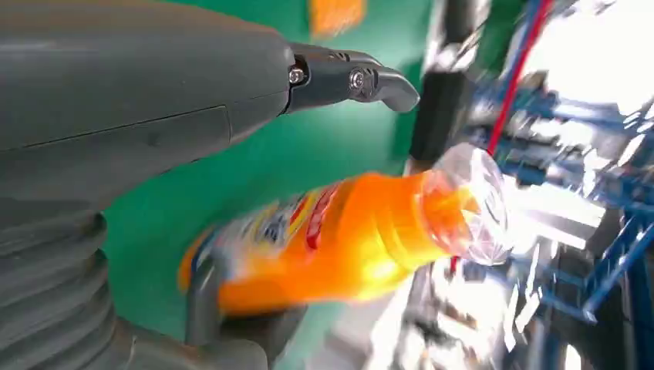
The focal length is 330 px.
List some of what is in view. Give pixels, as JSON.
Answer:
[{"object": "bottle", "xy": [347, 240]}]

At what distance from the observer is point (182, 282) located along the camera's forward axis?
35.2 cm
